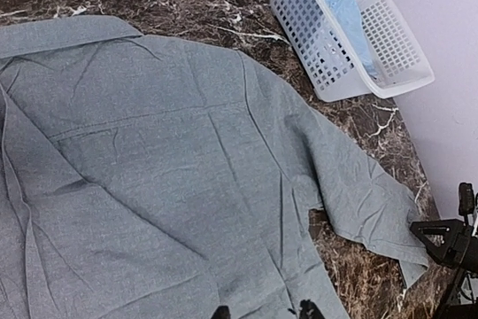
Which direction, right or left, would you tug the white lattice basket at (x=336, y=73) to get it nearer the middle of the image? left
Would the horizontal pixel coordinate of the centre be smaller than that of the grey cloth at (x=158, y=167)? no
